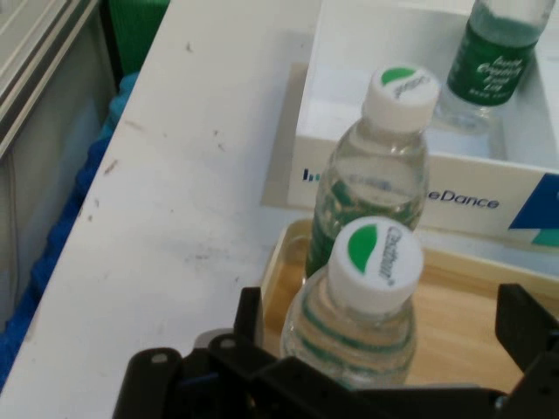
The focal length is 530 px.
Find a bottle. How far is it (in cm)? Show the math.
Pixel: (350, 322)
Edge pixels: (306, 282), (413, 318)
Apparent span = sqrt((413 - 306)^2 + (318 - 282)^2) = 113 px
True span: about 4.6 cm
Distance from the camera = focal length * true span / apparent span = 530 * 4.6 / 113 = 21.6 cm
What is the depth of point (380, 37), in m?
0.53
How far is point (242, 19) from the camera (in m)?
0.61
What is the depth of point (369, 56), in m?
0.55
